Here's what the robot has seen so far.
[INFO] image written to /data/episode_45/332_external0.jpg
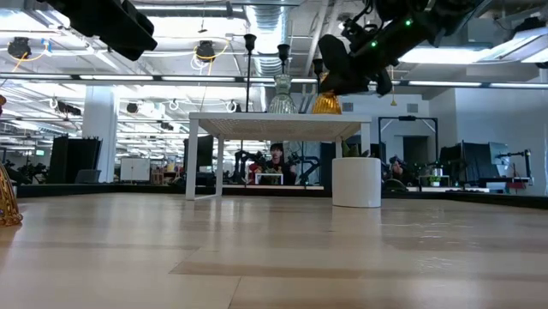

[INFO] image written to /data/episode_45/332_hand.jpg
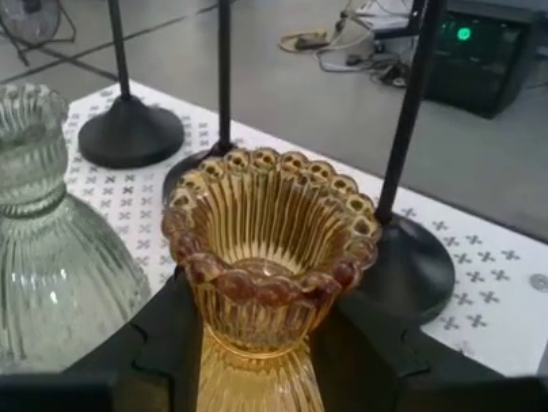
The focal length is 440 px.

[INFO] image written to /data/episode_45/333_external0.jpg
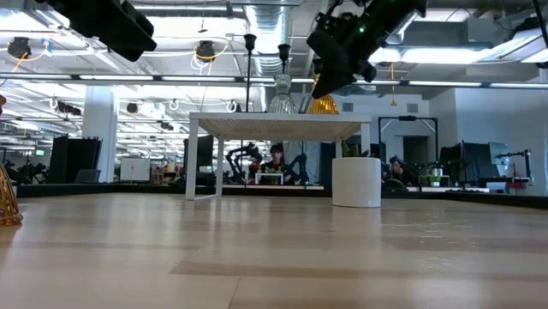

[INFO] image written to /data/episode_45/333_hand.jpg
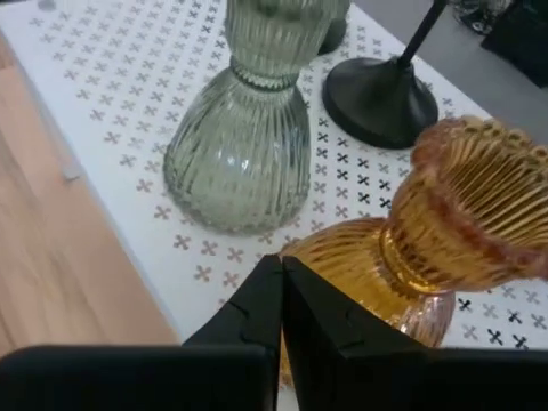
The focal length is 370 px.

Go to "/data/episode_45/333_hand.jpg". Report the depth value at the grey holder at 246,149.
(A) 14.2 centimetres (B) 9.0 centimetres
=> A
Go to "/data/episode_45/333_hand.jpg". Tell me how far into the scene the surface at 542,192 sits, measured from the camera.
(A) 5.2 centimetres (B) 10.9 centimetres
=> B
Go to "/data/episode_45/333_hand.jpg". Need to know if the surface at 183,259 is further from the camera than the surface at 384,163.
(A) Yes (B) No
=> B
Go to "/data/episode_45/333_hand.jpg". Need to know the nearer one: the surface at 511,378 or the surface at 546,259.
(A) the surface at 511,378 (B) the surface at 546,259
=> A
